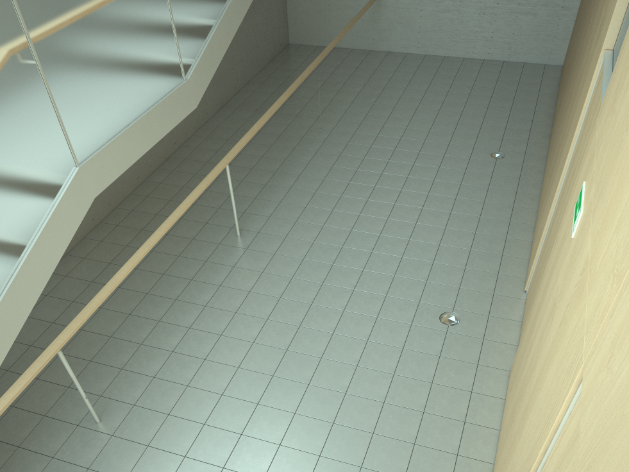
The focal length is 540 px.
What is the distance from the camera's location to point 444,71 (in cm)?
987

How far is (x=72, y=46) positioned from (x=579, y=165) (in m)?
3.31

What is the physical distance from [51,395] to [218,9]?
3681 millimetres

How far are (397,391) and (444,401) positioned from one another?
1.24ft

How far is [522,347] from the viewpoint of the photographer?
3978 millimetres

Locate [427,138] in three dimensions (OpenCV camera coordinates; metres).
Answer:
(1.52, -1.24, 7.97)

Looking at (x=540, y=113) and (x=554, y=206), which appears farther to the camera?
(x=540, y=113)

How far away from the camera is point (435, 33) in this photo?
406 inches

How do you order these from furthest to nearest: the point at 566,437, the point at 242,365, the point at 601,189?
the point at 242,365 > the point at 601,189 > the point at 566,437

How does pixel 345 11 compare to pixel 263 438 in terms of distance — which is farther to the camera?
pixel 345 11

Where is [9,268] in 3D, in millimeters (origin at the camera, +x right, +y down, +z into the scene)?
(-1880, 198, 3452)

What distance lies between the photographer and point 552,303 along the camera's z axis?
2.99 m

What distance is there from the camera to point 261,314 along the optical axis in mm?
5141

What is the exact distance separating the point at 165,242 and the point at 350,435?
3283 millimetres

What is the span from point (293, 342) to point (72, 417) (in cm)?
194

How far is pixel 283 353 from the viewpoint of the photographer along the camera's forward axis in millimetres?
4704

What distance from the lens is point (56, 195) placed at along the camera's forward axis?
3809 millimetres

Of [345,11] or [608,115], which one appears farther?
[345,11]

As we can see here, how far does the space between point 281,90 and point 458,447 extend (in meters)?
6.98

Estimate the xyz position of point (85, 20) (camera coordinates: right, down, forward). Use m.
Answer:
(-1.46, -1.30, 4.02)

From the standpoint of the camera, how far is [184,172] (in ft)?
24.5

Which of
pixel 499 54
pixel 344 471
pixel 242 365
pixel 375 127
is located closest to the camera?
pixel 344 471

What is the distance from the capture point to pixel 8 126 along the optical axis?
11.3 feet
